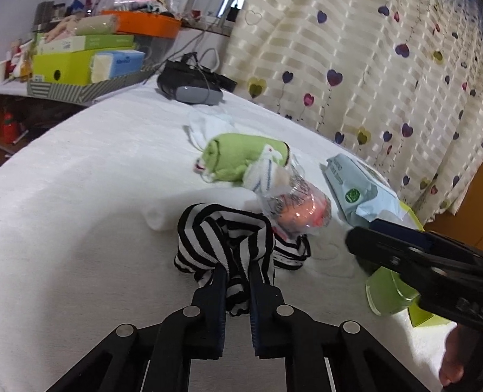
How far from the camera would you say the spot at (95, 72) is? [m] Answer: 0.340 metres, roughly.
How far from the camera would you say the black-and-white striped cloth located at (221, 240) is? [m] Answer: 0.118 metres, roughly.
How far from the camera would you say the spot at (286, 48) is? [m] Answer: 0.579 metres, roughly.
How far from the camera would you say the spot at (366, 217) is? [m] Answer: 0.254 metres, roughly.
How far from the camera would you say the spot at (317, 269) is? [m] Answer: 0.194 metres, roughly.
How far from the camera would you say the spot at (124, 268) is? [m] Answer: 0.126 metres, roughly.
